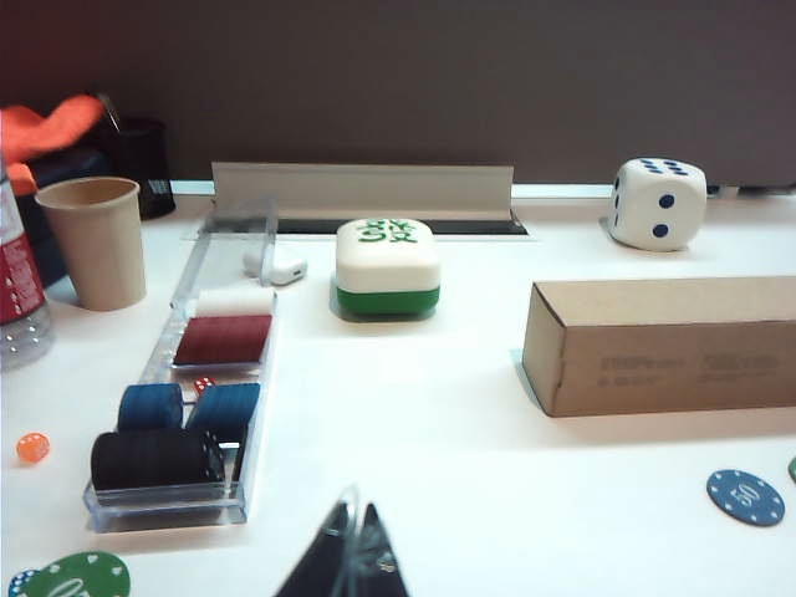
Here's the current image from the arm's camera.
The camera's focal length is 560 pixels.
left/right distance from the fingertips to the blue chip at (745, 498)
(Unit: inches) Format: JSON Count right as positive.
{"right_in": 7.5}
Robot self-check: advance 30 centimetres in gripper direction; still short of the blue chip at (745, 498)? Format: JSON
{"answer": false}
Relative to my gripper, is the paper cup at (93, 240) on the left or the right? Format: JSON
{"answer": "left"}
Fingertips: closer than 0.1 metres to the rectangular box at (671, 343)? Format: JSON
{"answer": false}
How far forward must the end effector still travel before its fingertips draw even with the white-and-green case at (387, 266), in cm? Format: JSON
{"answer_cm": 33.5}
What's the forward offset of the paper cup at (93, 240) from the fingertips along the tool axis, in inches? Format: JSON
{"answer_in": 13.2}
